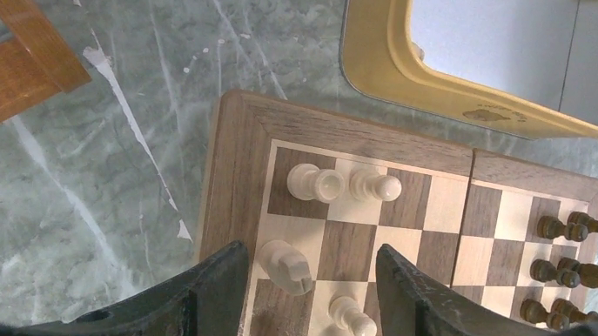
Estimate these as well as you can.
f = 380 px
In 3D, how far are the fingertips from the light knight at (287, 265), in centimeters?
1.3
